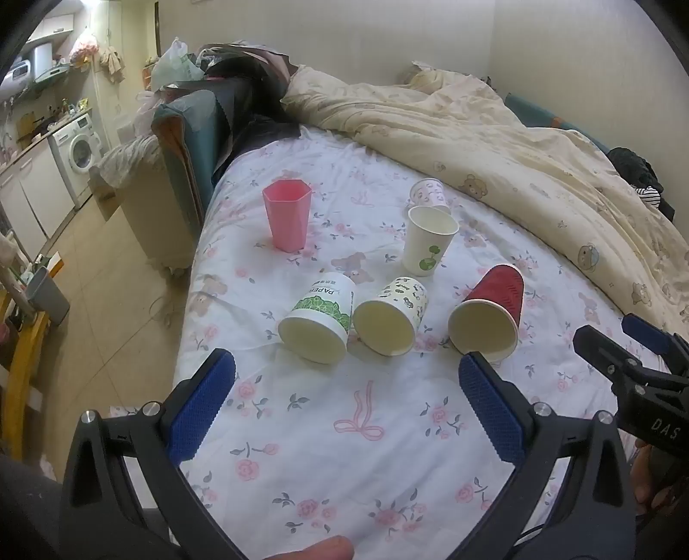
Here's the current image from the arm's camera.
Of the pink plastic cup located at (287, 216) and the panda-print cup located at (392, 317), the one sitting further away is the pink plastic cup.
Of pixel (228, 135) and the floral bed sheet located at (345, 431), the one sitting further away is pixel (228, 135).
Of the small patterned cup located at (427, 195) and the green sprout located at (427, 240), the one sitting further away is the small patterned cup.
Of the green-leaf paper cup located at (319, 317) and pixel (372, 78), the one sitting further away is pixel (372, 78).
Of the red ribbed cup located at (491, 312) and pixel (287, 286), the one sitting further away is pixel (287, 286).
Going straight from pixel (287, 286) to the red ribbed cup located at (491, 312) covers 24.6 cm.
